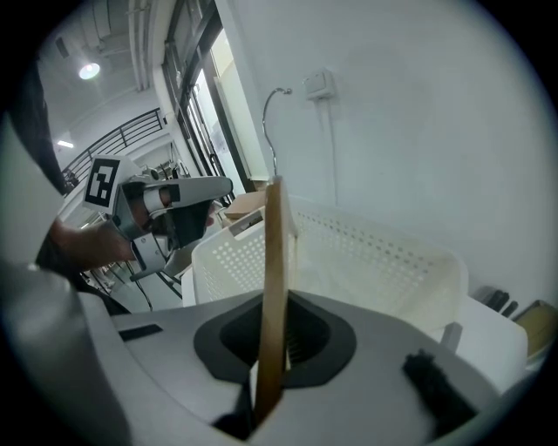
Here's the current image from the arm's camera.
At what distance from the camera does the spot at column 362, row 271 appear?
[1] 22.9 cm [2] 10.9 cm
1
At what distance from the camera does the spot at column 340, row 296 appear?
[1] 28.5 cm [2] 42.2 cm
1
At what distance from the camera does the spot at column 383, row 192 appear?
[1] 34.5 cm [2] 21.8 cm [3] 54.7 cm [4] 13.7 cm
1
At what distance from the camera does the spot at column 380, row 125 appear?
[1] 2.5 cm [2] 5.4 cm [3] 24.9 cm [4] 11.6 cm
3
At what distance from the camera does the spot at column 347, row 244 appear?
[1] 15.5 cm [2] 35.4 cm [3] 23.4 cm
3
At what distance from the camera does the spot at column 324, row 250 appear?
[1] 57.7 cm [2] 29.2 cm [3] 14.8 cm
2
